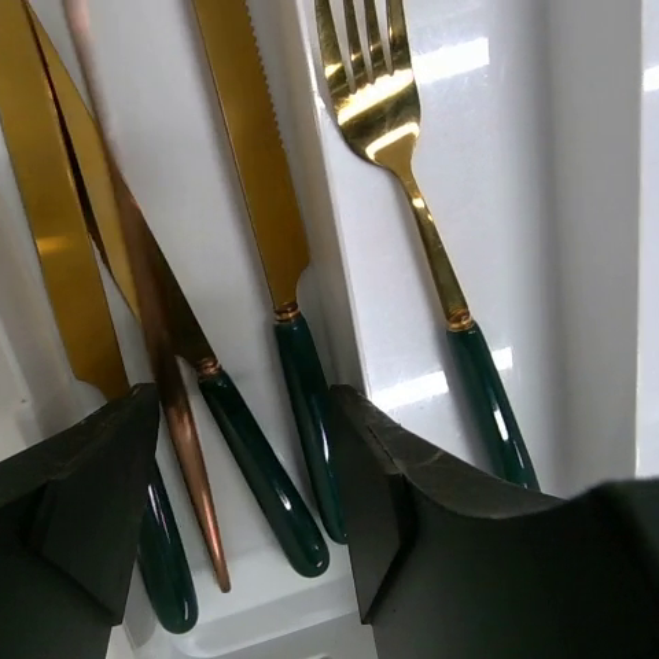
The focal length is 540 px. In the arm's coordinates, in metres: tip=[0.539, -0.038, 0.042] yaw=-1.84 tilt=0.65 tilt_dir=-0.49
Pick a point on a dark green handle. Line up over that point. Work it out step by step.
Dark green handle: at (286, 511)
Spot straight below the gripper: (235, 382)
Offset right in the image ≈ 0.016 m
Offset up in the image ≈ -0.045 m
Image right, in the arm's axes = (cos(yaw), sin(yaw)) = (cos(-1.84), sin(-1.84)) = (-0.266, -0.964)
Image up, in the arm's axes = (-sin(yaw), cos(yaw)) = (0.964, -0.266)
Move = offset right × image right + offset up × image up = 0.016 × (-0.266, -0.964) + (-0.045) × (0.964, -0.266) = (-0.048, -0.003) m
Goal = tip + move = (0.539, -0.038) + (-0.048, -0.003) = (0.491, -0.041) m
Distance to move = √((-0.048)² + (-0.003)²) = 0.048 m
Lined up before the move (within 0.02 m)? 0.048 ≥ 0.02, so no
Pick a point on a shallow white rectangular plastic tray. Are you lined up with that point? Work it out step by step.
Shallow white rectangular plastic tray: at (556, 144)
Spot straight below the gripper: (235, 382)
Offset right in the image ≈ 0.097 m
Offset up in the image ≈ 0.068 m
Image right, in the arm's axes = (cos(yaw), sin(yaw)) = (cos(-1.84), sin(-1.84)) = (-0.266, -0.964)
Image up, in the arm's axes = (-sin(yaw), cos(yaw)) = (0.964, -0.266)
Move = offset right × image right + offset up × image up = 0.097 × (-0.266, -0.964) + 0.068 × (0.964, -0.266) = (0.040, -0.112) m
Goal = tip + move = (0.539, -0.038) + (0.040, -0.112) = (0.579, -0.150) m
Distance to move = √(0.040² + (-0.112)²) = 0.119 m
Lined up (within 0.02 m)? 0.119 ≥ 0.02, so no
